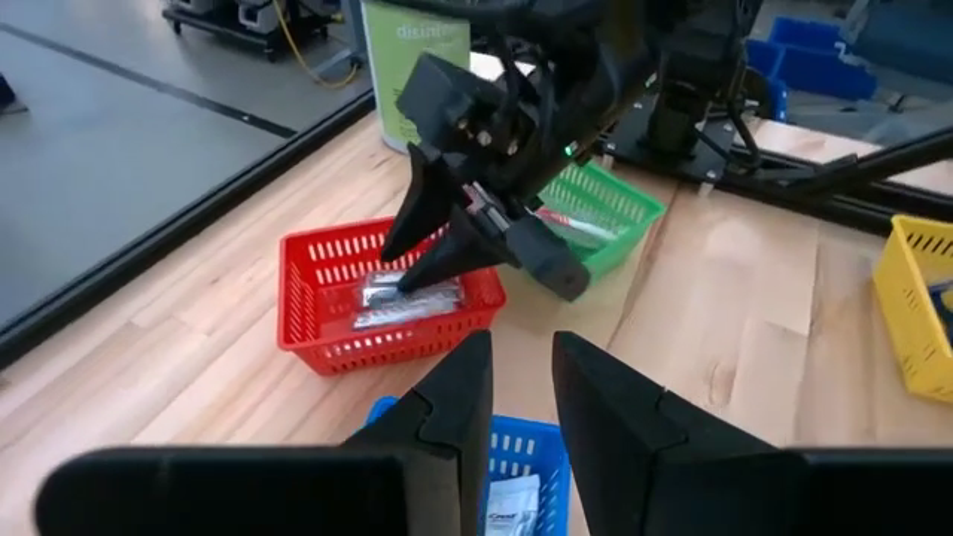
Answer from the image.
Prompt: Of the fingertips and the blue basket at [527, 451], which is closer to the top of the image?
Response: The fingertips.

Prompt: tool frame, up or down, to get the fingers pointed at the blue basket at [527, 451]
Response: Down.

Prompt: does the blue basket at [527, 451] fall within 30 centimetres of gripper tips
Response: Yep.

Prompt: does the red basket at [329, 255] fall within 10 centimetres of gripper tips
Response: Nope.

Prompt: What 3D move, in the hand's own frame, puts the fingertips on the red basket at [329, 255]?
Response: Left by 13.4 centimetres; down by 6.5 centimetres; forward by 27.6 centimetres.

